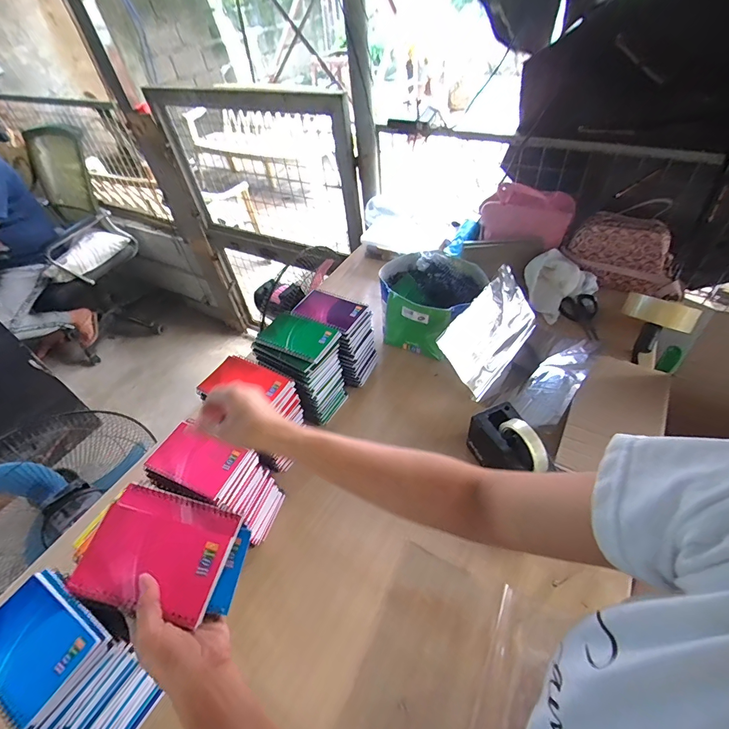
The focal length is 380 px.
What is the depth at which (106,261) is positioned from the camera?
2.30 meters

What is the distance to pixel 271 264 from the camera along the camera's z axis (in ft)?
6.70

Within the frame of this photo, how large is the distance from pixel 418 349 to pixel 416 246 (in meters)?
0.70

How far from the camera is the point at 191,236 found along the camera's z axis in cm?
215.4

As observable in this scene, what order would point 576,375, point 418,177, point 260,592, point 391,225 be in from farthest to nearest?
point 391,225
point 418,177
point 576,375
point 260,592

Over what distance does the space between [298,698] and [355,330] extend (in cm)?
56.8

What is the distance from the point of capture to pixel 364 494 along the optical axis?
399 mm

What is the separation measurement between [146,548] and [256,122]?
1.49 m

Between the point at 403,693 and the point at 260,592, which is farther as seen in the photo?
the point at 260,592

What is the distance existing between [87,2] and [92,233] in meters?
1.15

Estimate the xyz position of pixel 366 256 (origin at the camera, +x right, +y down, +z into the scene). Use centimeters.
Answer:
(0.7, -34.1, 121.3)

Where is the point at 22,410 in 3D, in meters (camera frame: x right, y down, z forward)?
(-1.591, 0.214, 1.780)

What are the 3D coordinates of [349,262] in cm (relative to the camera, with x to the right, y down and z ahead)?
(-4.8, -32.6, 122.0)

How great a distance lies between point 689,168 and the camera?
1.04 m

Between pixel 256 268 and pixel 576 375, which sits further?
pixel 256 268

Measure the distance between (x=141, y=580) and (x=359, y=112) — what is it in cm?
125.8

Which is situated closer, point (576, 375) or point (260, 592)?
point (260, 592)

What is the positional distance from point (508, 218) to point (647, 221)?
0.35m

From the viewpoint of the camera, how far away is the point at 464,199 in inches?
50.76

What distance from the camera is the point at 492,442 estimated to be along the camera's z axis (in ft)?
2.09

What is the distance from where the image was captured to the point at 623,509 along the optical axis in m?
0.24

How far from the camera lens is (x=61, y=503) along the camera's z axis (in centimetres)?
80.2

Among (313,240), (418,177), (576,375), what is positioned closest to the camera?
(576,375)
